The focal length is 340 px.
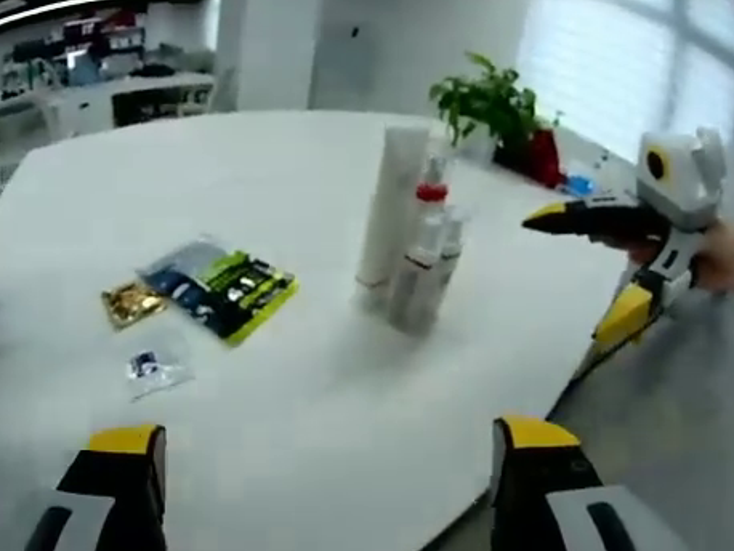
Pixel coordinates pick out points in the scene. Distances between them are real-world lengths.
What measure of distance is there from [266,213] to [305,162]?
0.864 ft

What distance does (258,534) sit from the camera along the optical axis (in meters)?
0.17

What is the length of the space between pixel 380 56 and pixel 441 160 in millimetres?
3174

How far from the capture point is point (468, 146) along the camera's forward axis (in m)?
1.05

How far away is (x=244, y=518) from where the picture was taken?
6.74 inches

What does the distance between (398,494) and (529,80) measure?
2672 millimetres

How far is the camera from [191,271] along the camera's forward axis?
34.4 centimetres

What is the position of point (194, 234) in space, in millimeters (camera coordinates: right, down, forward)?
(-227, -54, 409)

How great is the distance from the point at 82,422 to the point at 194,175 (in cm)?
50.2

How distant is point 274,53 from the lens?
2.43 metres

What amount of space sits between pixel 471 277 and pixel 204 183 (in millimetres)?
470

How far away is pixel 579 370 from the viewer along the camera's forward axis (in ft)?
1.13

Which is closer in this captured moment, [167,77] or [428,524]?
[428,524]

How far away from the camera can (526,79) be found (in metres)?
2.02

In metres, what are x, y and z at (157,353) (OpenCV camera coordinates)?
(-0.184, 0.071, 0.256)

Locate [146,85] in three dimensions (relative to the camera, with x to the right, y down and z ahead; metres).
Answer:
(-1.497, -1.340, 1.731)

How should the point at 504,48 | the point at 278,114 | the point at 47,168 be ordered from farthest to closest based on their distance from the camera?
the point at 504,48, the point at 278,114, the point at 47,168

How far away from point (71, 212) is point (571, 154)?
2639 millimetres

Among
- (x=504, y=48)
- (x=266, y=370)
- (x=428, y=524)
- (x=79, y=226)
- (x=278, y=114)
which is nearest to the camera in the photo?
(x=428, y=524)

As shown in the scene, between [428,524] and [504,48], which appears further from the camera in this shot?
[504,48]

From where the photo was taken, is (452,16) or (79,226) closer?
(79,226)

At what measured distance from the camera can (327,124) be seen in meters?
1.06

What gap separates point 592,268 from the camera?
0.59m
